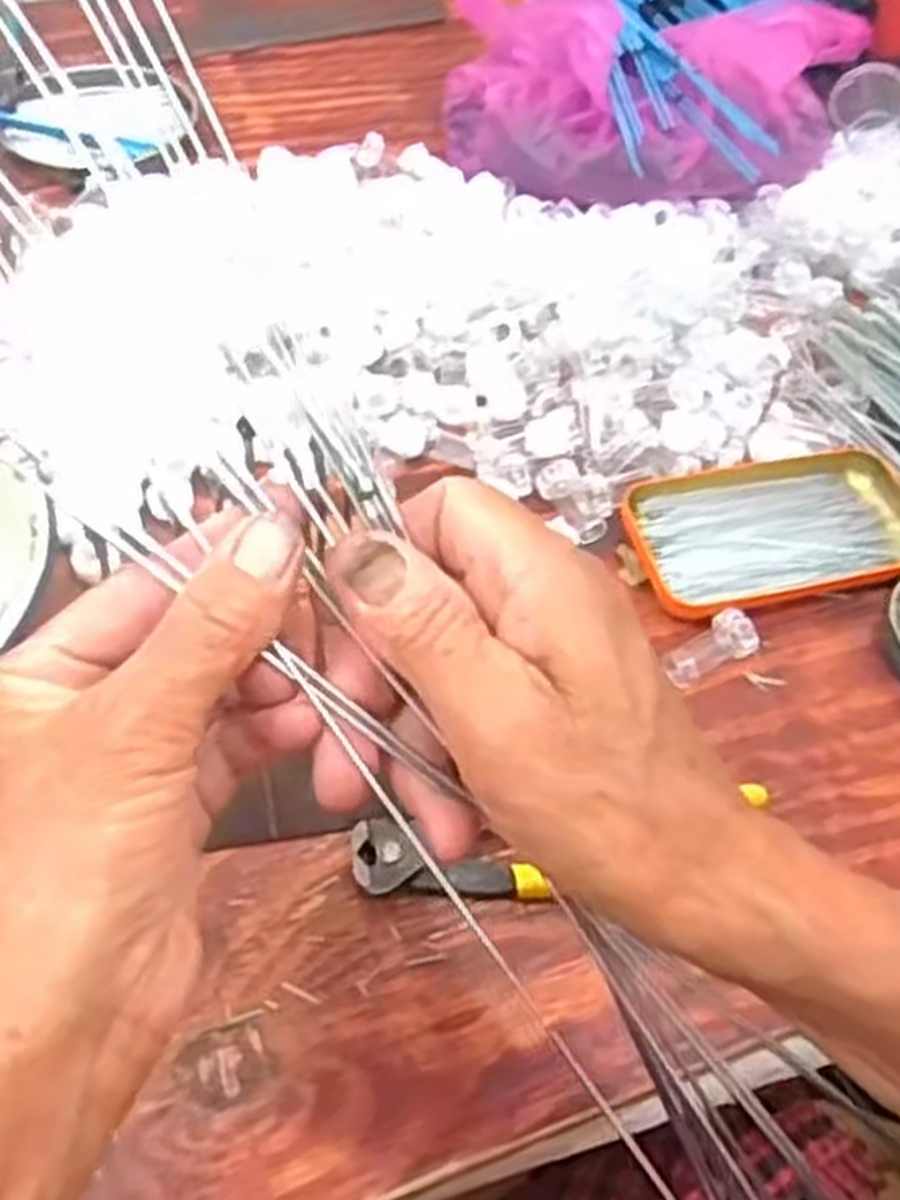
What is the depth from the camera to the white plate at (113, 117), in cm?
79.5
